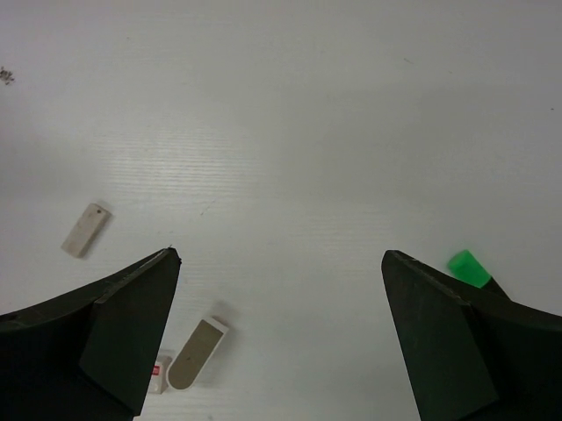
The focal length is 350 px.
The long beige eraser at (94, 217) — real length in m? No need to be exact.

approx. 0.05 meters

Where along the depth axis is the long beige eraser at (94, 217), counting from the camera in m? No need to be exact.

approx. 0.34 meters

